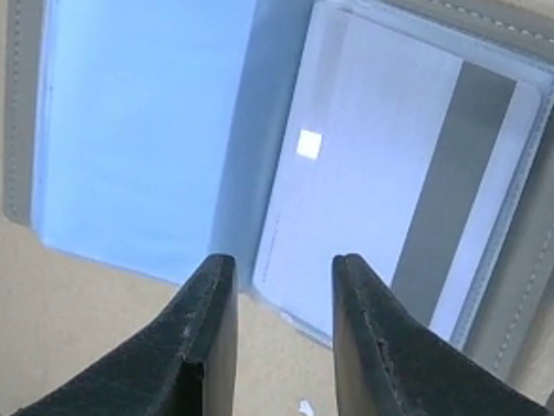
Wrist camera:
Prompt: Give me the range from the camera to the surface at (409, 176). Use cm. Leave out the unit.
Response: 19.4

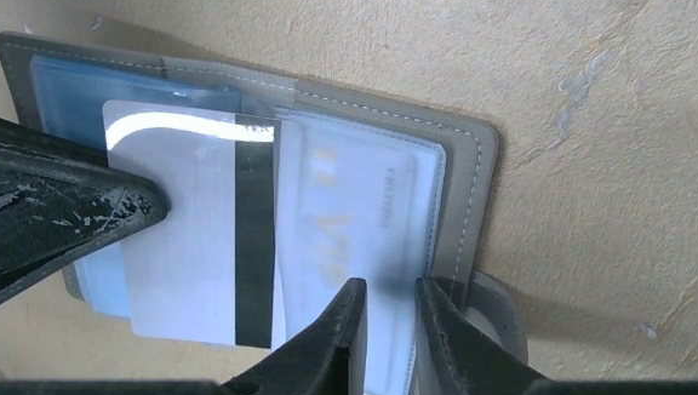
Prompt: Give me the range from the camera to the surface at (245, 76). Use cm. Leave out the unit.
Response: 15.7

